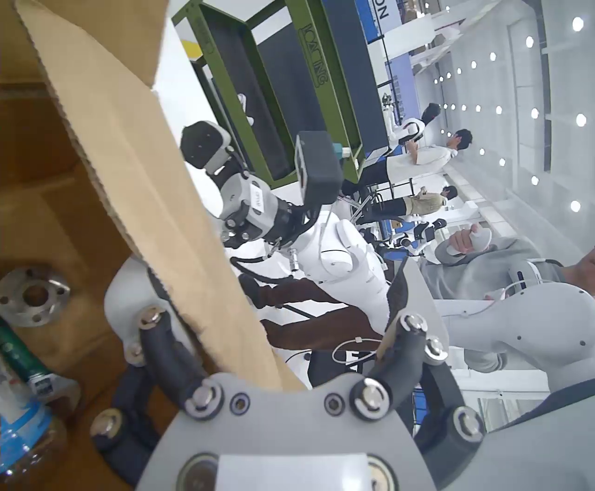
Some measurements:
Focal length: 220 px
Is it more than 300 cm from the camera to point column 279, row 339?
No
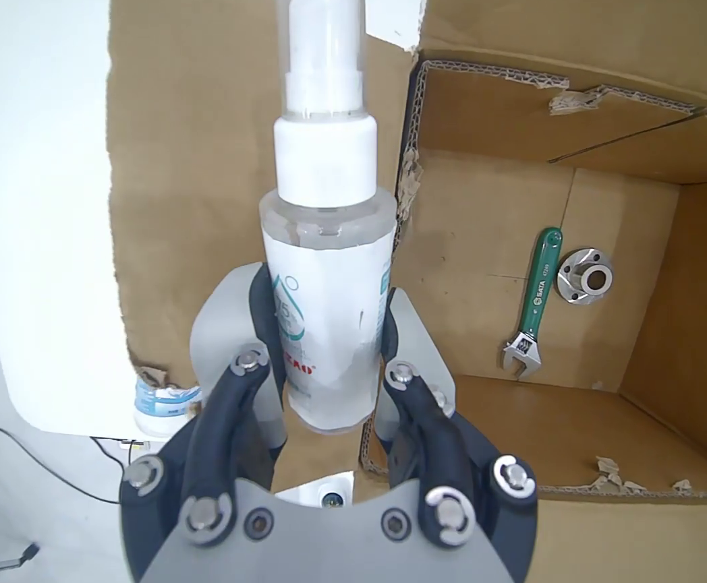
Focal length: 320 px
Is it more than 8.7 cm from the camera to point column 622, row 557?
Yes
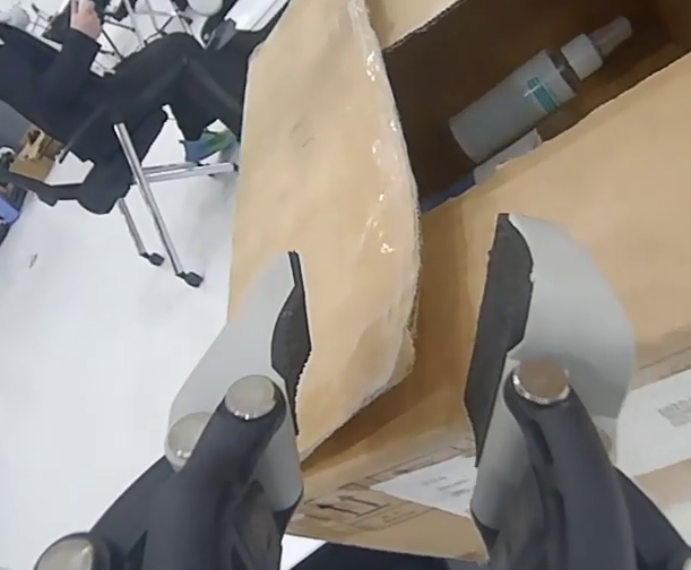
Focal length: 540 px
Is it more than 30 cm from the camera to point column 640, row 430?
No
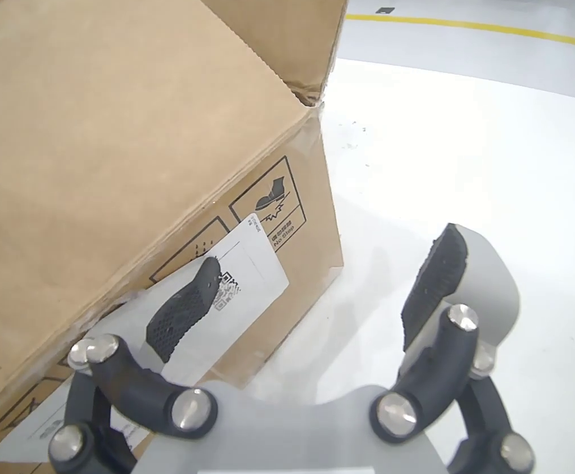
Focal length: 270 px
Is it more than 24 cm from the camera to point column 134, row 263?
No
